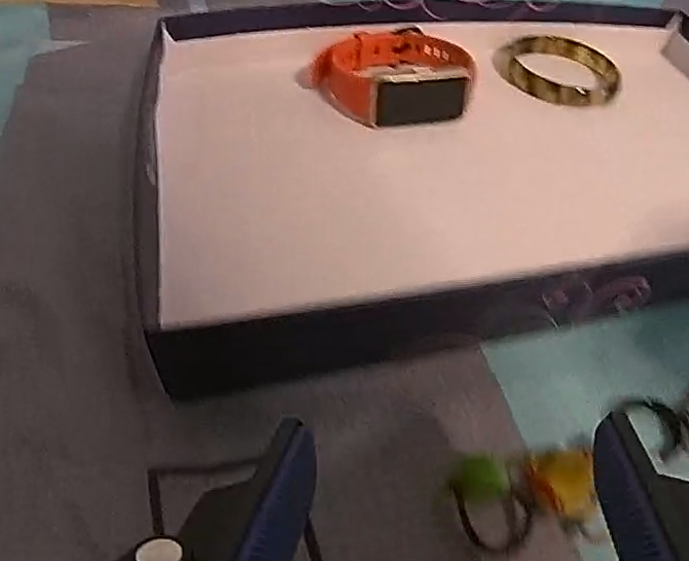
Query: How far back from the lens is the dark blue tray at (507, 313)?
Result: about 6.9 in
Query: Which is more close to camera, pixel (401, 147) or pixel (205, 223)?
Result: pixel (205, 223)
Query: Which one is farther, camera-wise: pixel (22, 303) or pixel (431, 106)?
Result: pixel (431, 106)
Query: Pixel (343, 486) is less than 10 in from camera, true?
Result: yep
Query: how far away is the orange watch at (396, 80) from the camera in this shot
Result: about 9.6 in
Query: Distance of pixel (119, 257) from the lens?
Result: about 8.1 in
Query: Calculate the distance from the orange watch at (396, 80) to the dark blue tray at (507, 313).
Result: about 4.6 in
